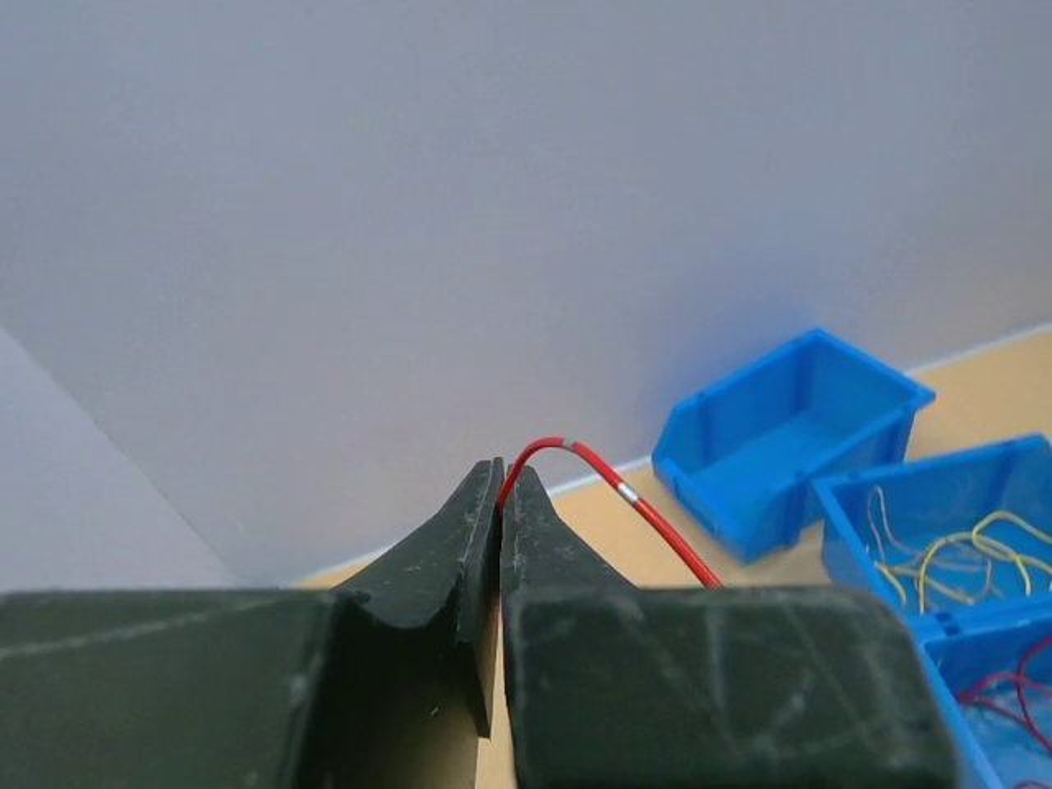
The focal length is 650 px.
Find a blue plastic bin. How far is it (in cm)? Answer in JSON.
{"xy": [816, 410], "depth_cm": 75.6}
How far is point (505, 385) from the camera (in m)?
0.656
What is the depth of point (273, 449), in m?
0.633
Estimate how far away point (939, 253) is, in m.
0.691
